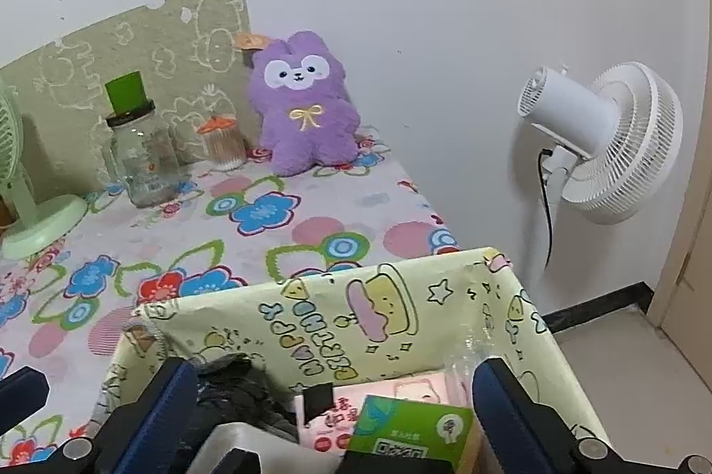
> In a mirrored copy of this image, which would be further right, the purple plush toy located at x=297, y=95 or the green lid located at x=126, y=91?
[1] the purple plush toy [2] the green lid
[2] the green lid
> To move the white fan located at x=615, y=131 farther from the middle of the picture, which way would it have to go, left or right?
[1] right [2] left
[1] right
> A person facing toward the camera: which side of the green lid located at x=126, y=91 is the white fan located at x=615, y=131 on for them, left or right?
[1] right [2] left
[2] left
